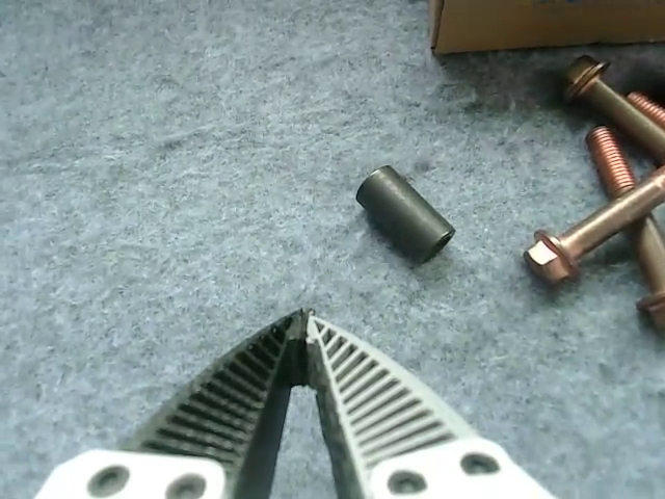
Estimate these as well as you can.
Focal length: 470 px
Find the depth of the grey carpet at pixel (157, 155). Report lengths in cm. -> approximately 19.6 centimetres
Check whether the distance from the camera to the point at (11, 169) is below 10 centimetres. Write 1 for yes and 0 for no. -> 0
Give the depth of the point at (527, 300) relative to the camera. Report lengths in cm. -> approximately 16.1 centimetres
At what distance from the camera does the point at (660, 165) appear? Report lengths in cm. -> approximately 16.9 centimetres
If I drew a straight line from the point at (646, 262) to the grey carpet at pixel (157, 155), how long would it be? Report lengths in cm. -> approximately 18.5 centimetres
Checking: how far is the point at (457, 110) from the point at (293, 351)? Report lengths in cm. -> approximately 12.3 centimetres
